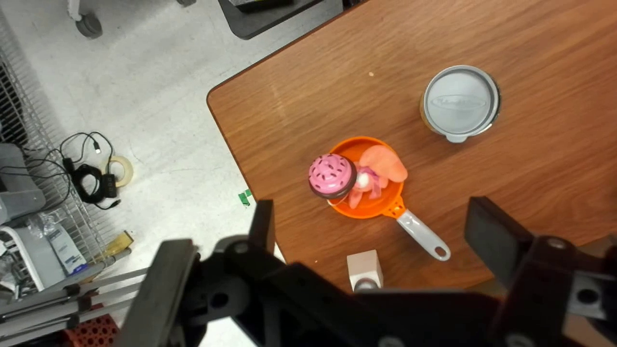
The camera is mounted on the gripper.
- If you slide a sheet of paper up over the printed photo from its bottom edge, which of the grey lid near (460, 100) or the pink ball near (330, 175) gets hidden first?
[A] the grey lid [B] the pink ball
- B
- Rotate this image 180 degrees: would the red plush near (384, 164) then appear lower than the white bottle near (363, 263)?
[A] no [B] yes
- B
